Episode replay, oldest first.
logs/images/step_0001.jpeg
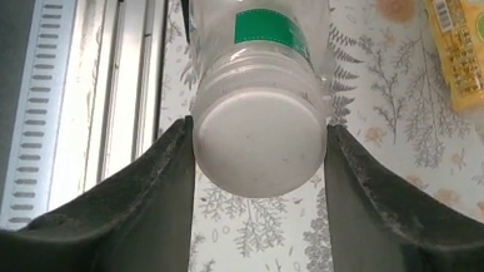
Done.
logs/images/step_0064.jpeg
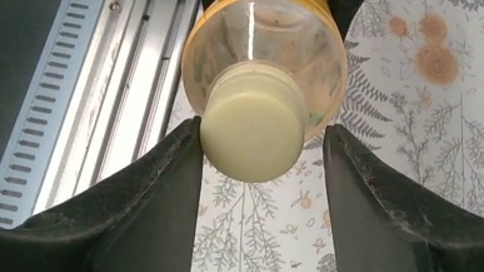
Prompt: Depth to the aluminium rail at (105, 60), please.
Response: roughly 47.5 cm

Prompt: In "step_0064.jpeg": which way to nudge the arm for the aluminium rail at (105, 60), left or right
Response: left

